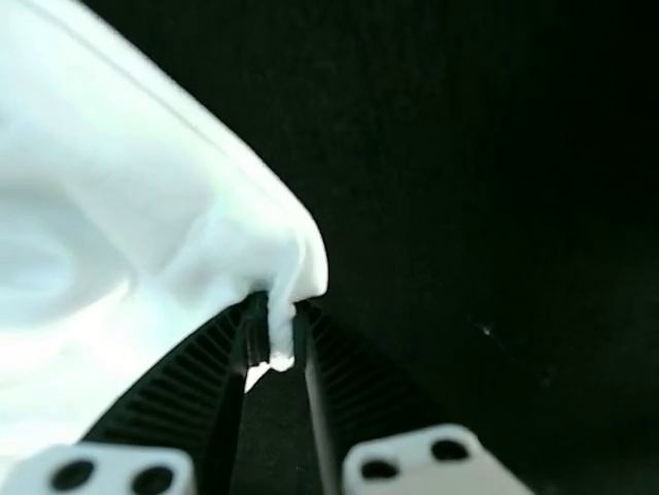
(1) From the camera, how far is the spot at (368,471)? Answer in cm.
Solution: about 8.5cm
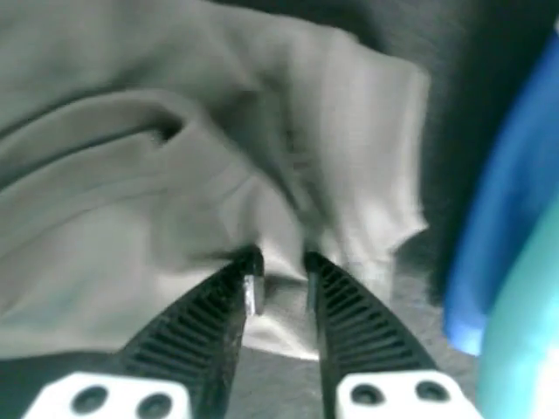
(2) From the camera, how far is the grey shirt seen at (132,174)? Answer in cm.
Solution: about 12.8cm
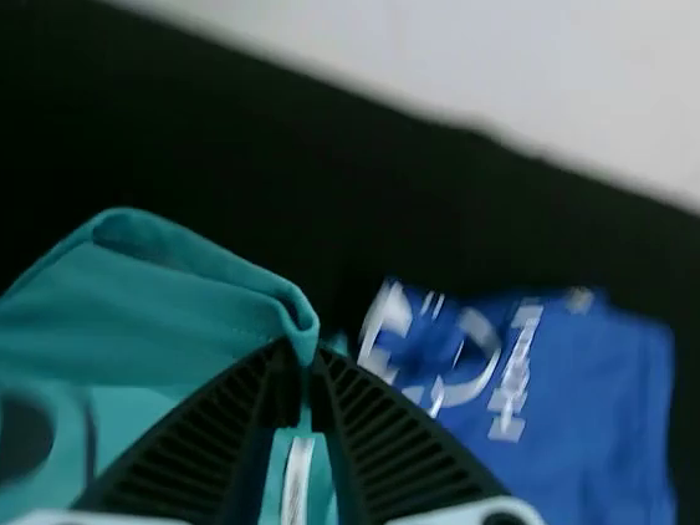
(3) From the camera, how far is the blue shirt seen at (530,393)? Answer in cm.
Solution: about 27.6cm
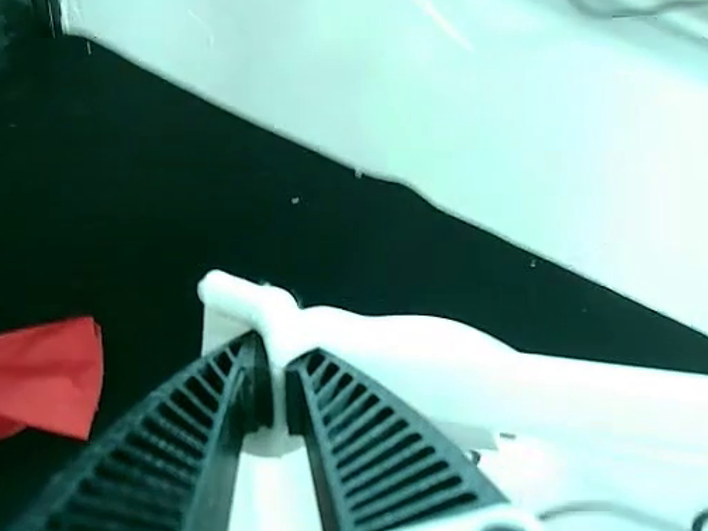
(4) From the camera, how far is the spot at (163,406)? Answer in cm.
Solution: about 10.4cm
